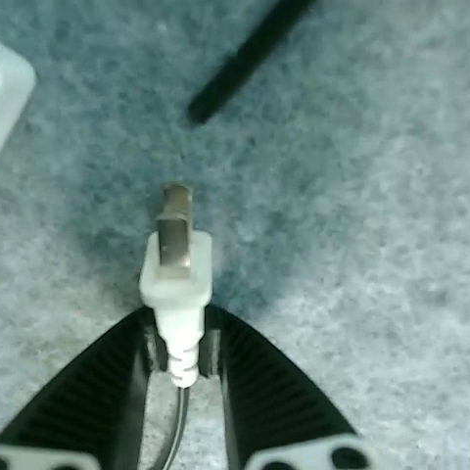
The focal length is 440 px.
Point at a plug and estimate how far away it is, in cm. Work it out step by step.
Position in the image: (177, 276)
Edges: (140, 285), (211, 285)
Size in pixels = 211 - 140 = 71 px
True size: about 1.3 cm
Depth = focal length * true size / size in pixels = 440 * 1.3 / 71 = 8.1 cm
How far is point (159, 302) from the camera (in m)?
0.082
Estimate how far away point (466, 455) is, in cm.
10.8
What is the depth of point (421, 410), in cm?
10.2
